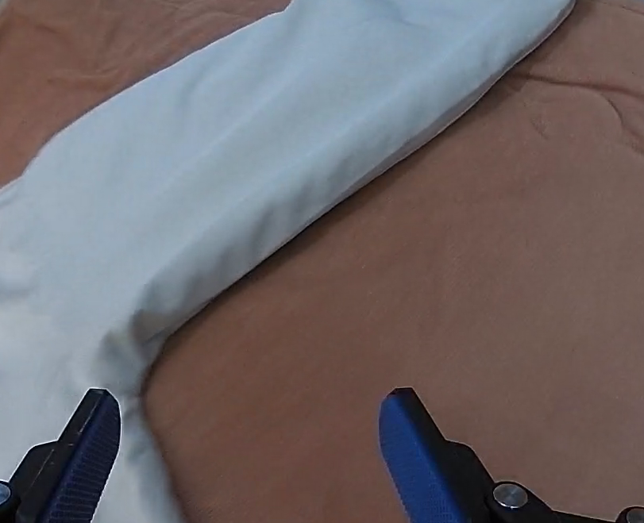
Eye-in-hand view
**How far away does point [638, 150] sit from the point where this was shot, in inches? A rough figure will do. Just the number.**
8

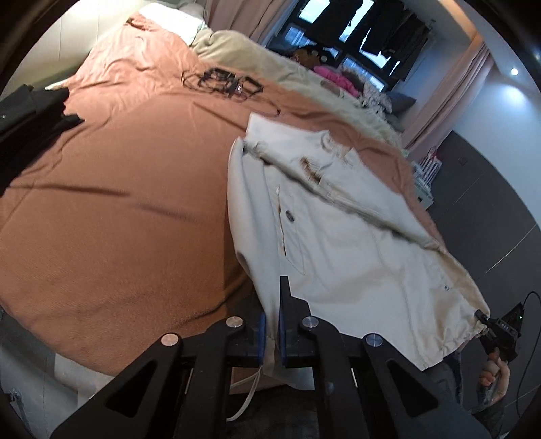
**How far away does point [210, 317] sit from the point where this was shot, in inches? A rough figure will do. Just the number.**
7

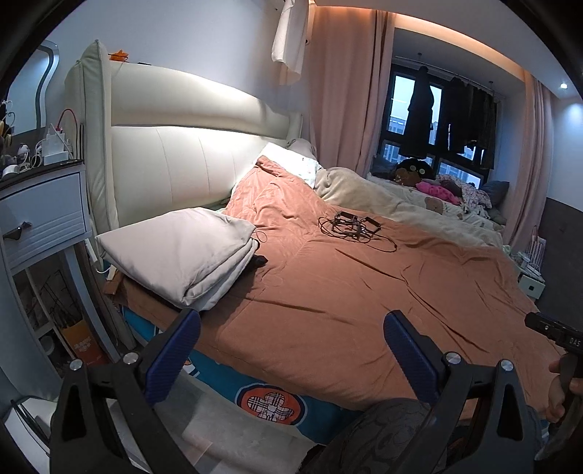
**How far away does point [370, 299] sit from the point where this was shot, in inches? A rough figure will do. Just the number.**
23

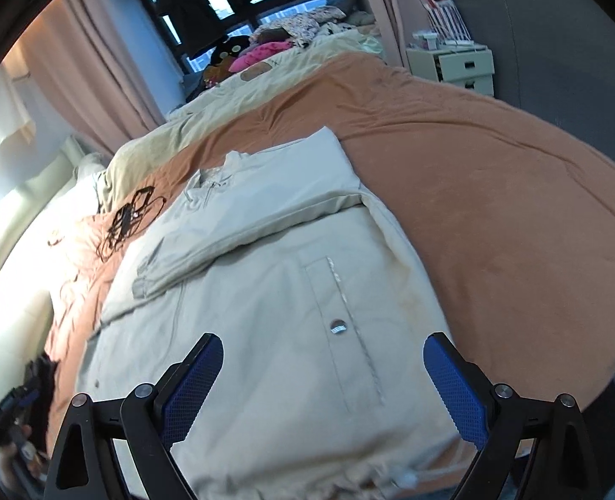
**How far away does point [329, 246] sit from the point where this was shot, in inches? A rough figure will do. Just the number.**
12

